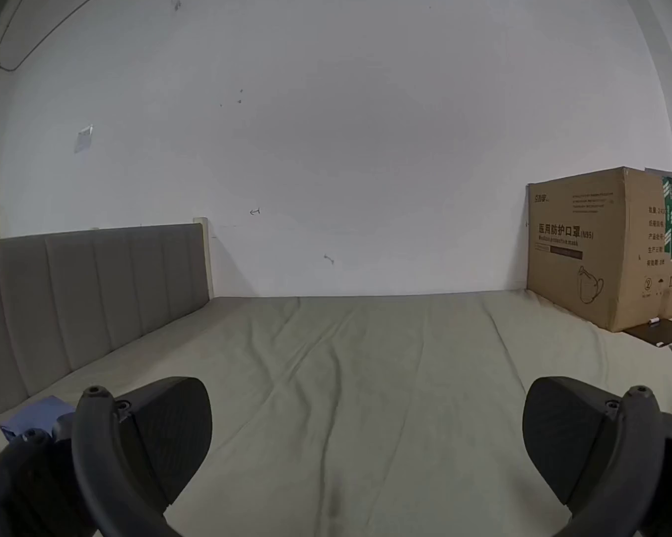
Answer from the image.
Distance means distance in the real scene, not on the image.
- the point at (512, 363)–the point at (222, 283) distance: 124.0 cm
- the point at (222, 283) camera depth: 131.9 cm
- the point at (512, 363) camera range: 53.5 cm
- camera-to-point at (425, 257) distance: 118.6 cm
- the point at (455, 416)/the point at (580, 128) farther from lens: the point at (580, 128)
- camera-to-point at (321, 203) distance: 120.3 cm
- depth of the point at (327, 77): 109.6 cm
